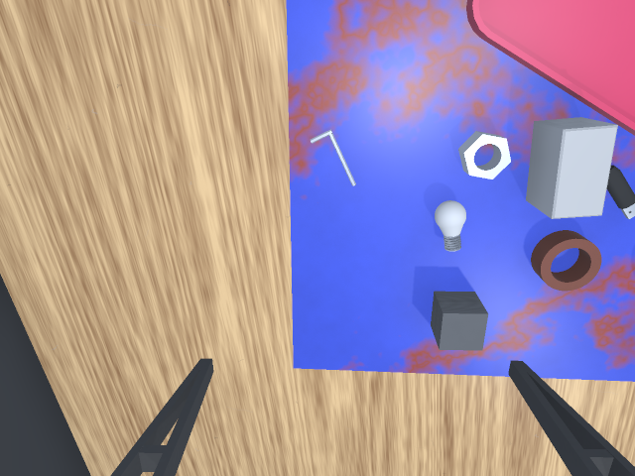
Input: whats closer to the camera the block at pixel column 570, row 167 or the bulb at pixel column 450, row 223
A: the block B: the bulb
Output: A: the block
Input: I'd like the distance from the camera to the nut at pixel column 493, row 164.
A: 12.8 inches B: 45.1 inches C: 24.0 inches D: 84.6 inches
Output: A: 12.8 inches
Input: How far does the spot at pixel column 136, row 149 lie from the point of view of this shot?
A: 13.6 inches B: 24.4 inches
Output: A: 13.6 inches
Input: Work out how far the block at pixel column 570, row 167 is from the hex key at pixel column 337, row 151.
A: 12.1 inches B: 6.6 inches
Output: B: 6.6 inches
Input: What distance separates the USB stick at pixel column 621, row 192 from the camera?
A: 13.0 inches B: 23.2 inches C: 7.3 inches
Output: A: 13.0 inches
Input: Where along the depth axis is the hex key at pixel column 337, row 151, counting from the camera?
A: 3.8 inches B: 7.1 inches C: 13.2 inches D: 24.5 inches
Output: C: 13.2 inches
